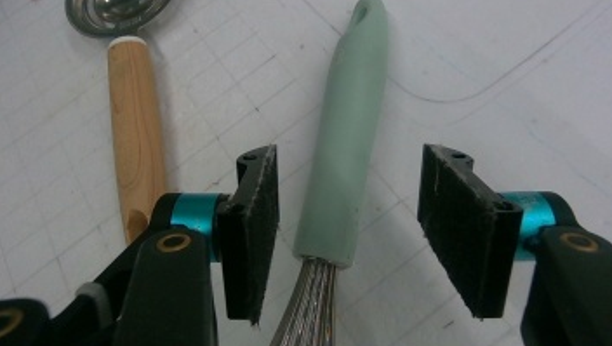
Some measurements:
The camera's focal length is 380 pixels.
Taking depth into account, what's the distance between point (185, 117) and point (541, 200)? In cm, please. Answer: About 16.1 cm
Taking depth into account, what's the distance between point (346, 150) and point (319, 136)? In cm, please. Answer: About 1.6 cm
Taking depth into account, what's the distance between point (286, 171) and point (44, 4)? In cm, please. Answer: About 21.1 cm
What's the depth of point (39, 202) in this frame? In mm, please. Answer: About 194 mm
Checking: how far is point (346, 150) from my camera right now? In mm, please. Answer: About 145 mm
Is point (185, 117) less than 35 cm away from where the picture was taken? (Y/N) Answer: Y
